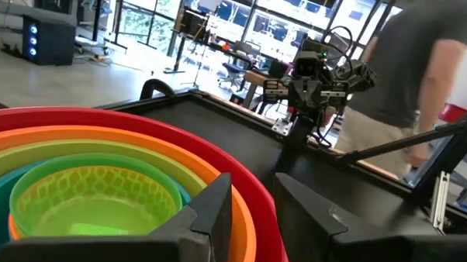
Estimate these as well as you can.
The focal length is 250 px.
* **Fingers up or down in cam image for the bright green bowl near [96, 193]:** Down.
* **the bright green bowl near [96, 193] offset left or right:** Left by 5.2 in.
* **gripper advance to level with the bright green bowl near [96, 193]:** 3.9 in.
